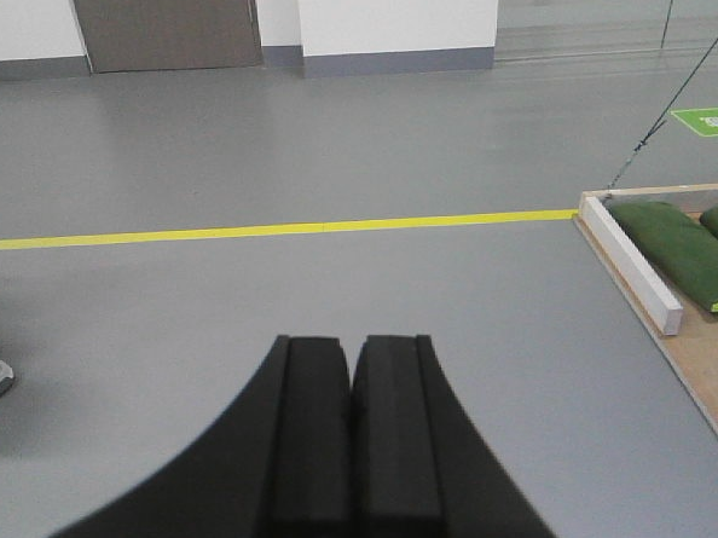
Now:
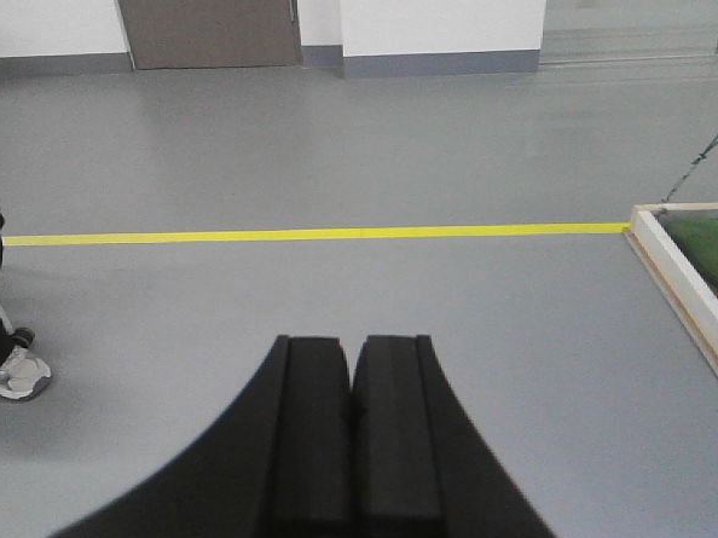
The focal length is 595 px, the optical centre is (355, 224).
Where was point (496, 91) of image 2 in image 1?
[453, 87]
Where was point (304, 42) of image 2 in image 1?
[263, 43]
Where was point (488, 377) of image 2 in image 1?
[446, 359]
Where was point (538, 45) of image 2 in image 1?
[492, 42]
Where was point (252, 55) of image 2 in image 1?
[212, 56]
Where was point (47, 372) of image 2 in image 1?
[10, 374]
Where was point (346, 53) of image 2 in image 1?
[306, 53]
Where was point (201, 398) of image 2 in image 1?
[166, 391]
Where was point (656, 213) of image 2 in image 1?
[603, 199]
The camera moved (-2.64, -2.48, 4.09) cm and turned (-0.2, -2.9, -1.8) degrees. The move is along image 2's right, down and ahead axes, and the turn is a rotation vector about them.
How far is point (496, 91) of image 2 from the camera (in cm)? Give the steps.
Match in image 1: (453, 87)
Lens distortion: small
Without the rotation = (453, 87) rotated by (0.2, 2.9, 1.8) degrees = (489, 87)
Shift in x = 489 - 496 = -7 px, too small to triangulate
Estimated depth ≈ 272.9 cm
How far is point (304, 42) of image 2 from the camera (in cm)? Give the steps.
Match in image 1: (263, 43)
Lens distortion: small
Without the rotation = (263, 43) rotated by (0.2, 2.9, 1.8) degrees = (299, 40)
Shift in x = 299 - 304 = -5 px, too small to triangulate
Estimated depth ≈ 317.8 cm
